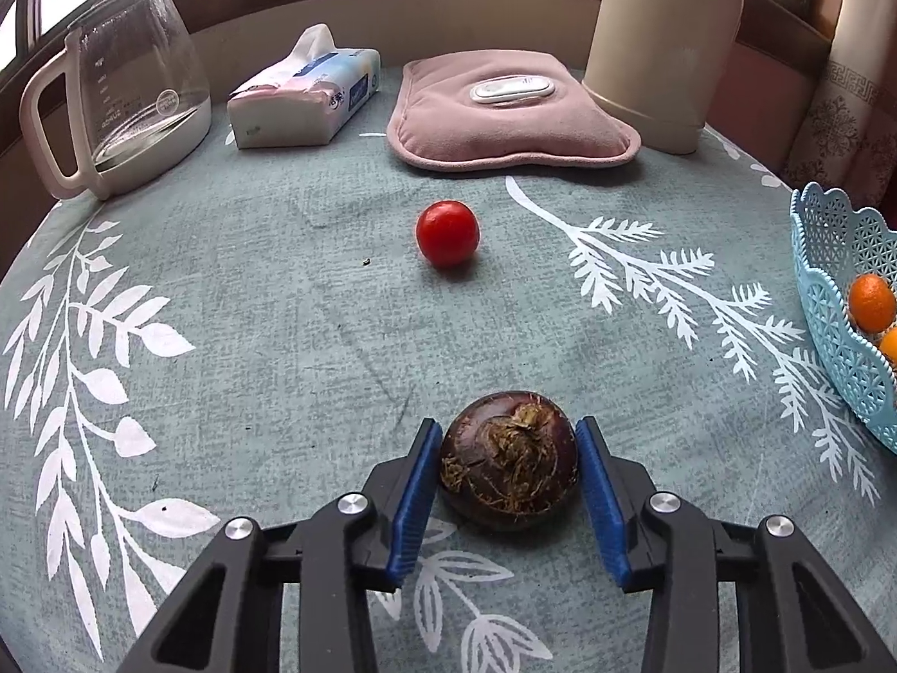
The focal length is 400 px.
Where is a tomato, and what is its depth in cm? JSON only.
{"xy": [446, 228], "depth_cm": 16.7}
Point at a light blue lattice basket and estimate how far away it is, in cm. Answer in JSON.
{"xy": [839, 243], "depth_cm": 20.8}
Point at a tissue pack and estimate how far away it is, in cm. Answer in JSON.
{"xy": [303, 98], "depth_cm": 21.9}
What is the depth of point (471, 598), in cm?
9.7
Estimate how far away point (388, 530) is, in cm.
7.2
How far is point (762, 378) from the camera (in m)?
0.157
